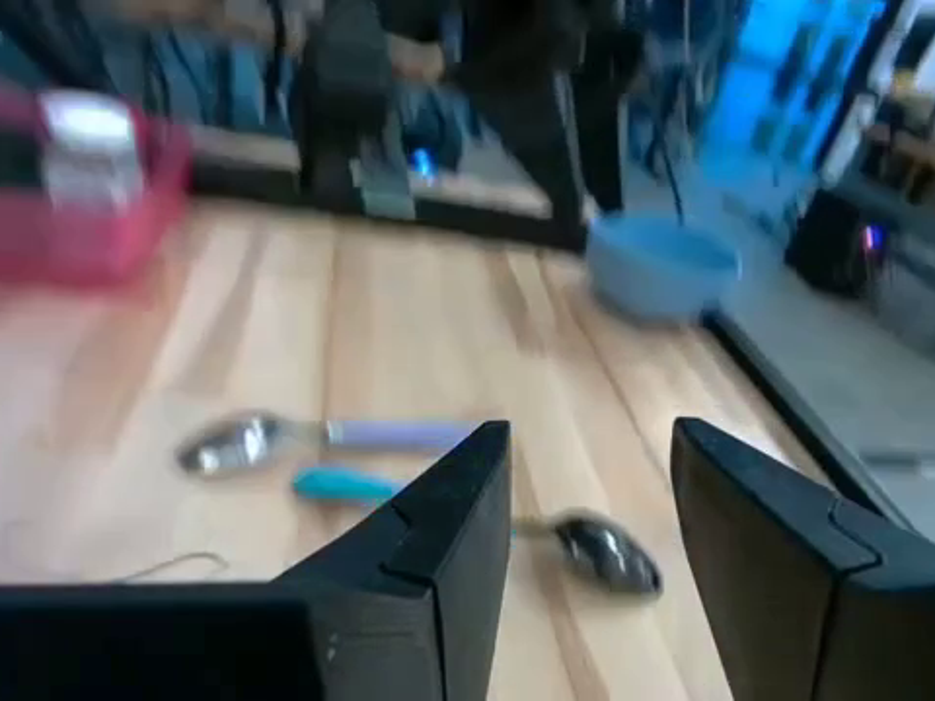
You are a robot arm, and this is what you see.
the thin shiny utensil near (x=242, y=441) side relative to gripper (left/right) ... left
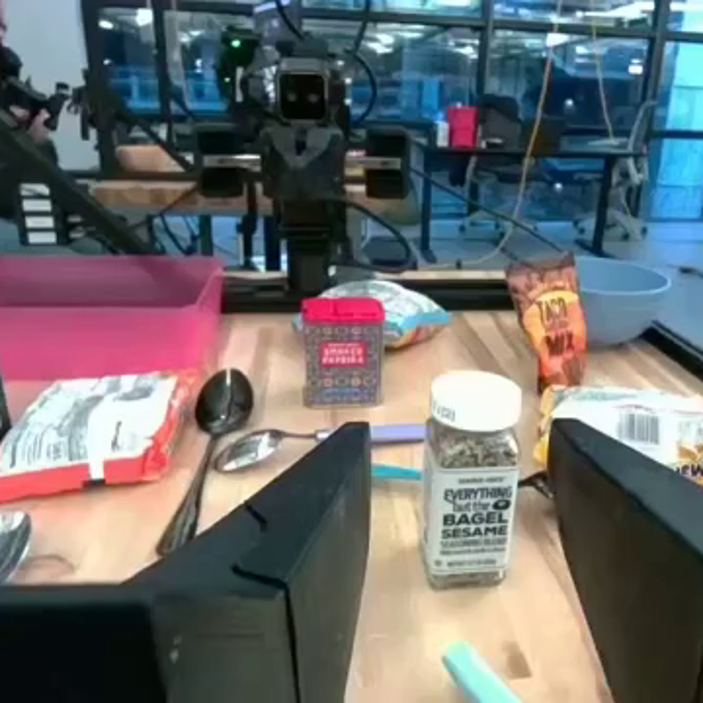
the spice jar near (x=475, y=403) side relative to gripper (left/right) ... right
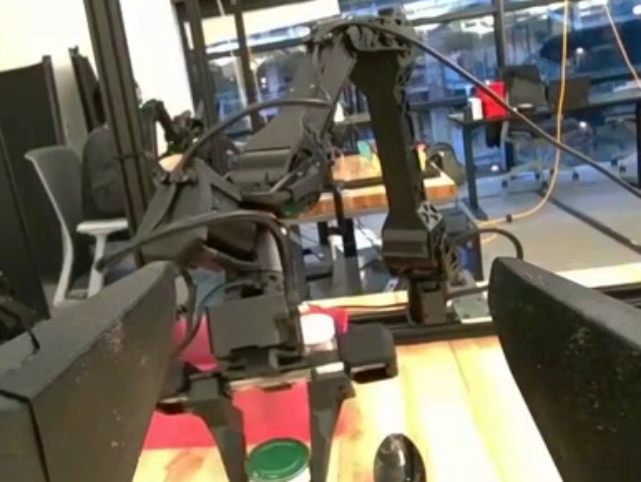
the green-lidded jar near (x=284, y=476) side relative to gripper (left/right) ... left
